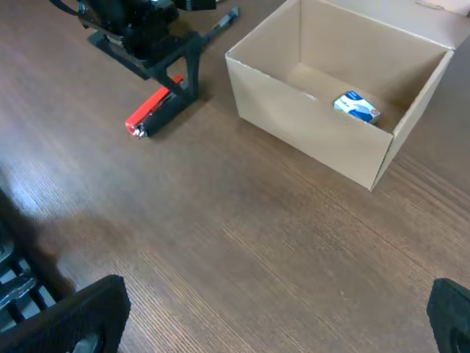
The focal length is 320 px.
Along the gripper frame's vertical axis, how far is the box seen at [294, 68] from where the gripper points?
0.9 inches up
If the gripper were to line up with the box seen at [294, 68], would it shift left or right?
right
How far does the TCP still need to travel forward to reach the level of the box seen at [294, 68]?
approximately 15.9 inches
